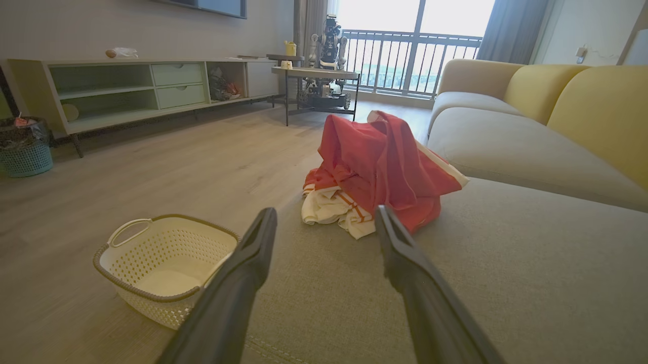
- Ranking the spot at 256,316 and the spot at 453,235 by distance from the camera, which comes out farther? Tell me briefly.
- The spot at 453,235, I'd say.
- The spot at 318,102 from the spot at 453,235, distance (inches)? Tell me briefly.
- That's roughly 113.4 inches.
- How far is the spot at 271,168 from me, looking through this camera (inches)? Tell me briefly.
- I'd say 58.2 inches.
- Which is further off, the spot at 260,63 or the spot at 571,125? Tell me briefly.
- The spot at 260,63 lies farther out.
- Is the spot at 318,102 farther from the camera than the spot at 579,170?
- Yes
